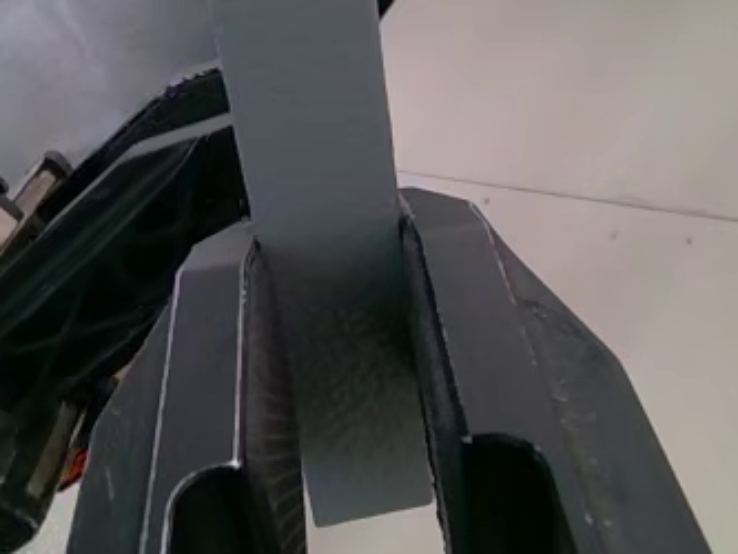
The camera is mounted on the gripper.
what depth is the person seen at column 14, row 45 at
roughly 36.5in
For this image, determine the depth of point column 552, row 340.
roughly 2.8in
Say the depth of point column 211, row 198.
roughly 5.2in
Measure the person seen at column 14, row 45 to point column 424, row 198, straight line.
roughly 37.8in
Find how much deeper point column 643, row 21 is than point column 63, row 286 in this image.
roughly 12.2in
